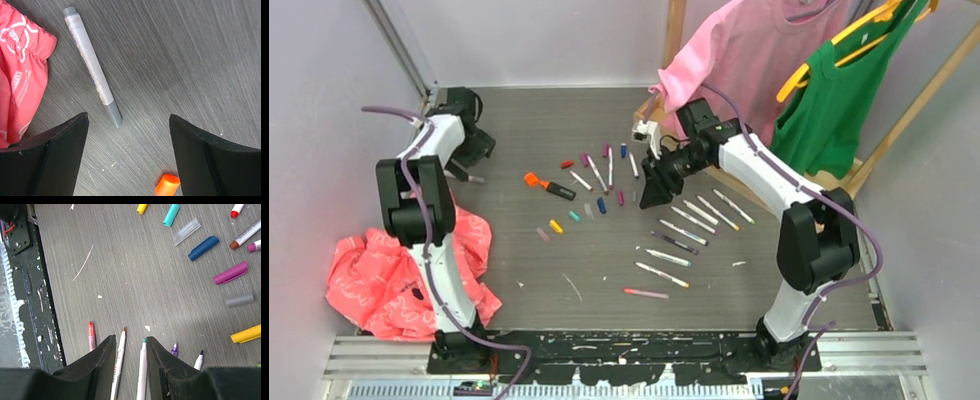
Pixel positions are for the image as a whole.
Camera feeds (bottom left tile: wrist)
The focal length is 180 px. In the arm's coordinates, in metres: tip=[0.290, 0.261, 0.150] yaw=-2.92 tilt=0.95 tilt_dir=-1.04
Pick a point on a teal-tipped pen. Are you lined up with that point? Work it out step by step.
Teal-tipped pen: at (142, 371)
Where the gripper would land if lowered straight down: (167, 330)
Offset right in the image ≈ -0.040 m
Offset up in the image ≈ -0.066 m
Image right, in the arm's axes = (cos(yaw), sin(yaw)) = (cos(-2.92), sin(-2.92)) = (-0.976, -0.220)
Image up, in the arm's axes = (-sin(yaw), cos(yaw)) = (0.220, -0.976)
Move = offset right × image right + offset up × image up = -0.040 × (-0.976, -0.220) + (-0.066) × (0.220, -0.976) = (0.025, 0.073) m
Goal = tip + move = (0.290, 0.261) + (0.025, 0.073) = (0.315, 0.334) m
Distance to move = √(0.025² + 0.073²) = 0.077 m
Lined up (within 0.02 m)? 0.077 ≥ 0.02, so no
